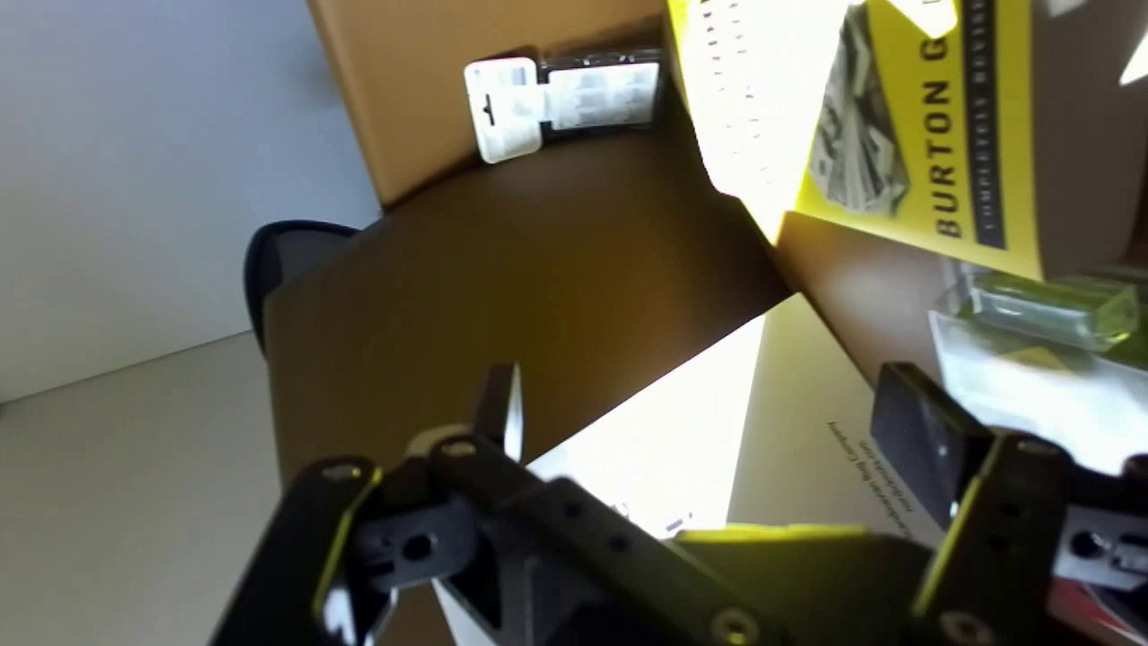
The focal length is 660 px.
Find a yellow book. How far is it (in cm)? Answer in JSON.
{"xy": [916, 135], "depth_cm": 21.3}
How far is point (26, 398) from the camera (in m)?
2.55
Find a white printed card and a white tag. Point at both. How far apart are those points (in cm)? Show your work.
White printed card: at (807, 421), depth ≈ 39.1 cm
White tag: at (600, 95), depth ≈ 58.3 cm
Gap in the image plane ≈ 28.6 cm
Depth gap = 58.3 - 39.1 = 19.2 cm
Distance = √(gap in the image plane² + depth gap²) = √(28.6² + 19.2²) = 34.4 cm
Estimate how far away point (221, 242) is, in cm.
219.8
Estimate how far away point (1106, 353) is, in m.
0.20
